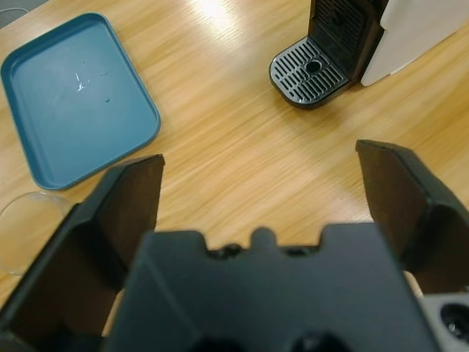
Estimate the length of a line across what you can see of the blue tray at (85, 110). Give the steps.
Real size ≈ 16.9 cm
Opposite edges: (17, 131), (133, 68)
Apparent size = √((133 − 17)² + (131 − 68)²) = 132 px
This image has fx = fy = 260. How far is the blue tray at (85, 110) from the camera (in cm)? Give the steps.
Depth = focal length × real size ÷ apparent size = 260 × 16.9 ÷ 132 = 33.3 cm
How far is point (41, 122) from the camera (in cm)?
34.5
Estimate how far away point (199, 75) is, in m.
0.35
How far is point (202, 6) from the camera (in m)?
0.38
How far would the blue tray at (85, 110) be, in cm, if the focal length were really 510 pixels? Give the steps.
Depth = focal length × real size ÷ apparent size = 510 × 16.9 ÷ 132 = 65.3 cm
